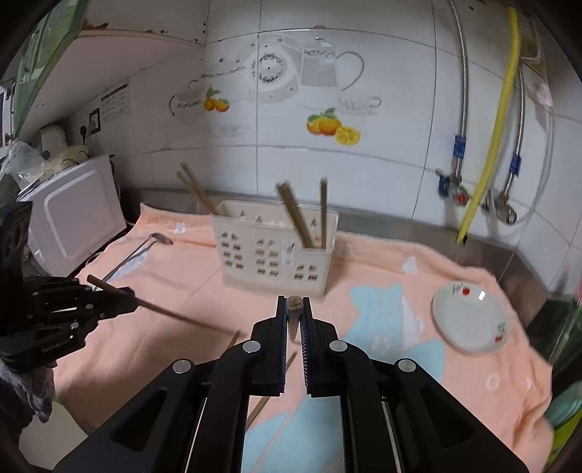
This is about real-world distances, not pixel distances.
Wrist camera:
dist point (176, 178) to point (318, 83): 41.1 centimetres
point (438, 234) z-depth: 38.7 centimetres
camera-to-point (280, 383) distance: 6.6 centimetres
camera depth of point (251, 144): 41.8 centimetres
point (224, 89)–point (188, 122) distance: 11.9 centimetres
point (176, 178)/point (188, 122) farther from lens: Point (176, 178)
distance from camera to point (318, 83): 32.0 centimetres
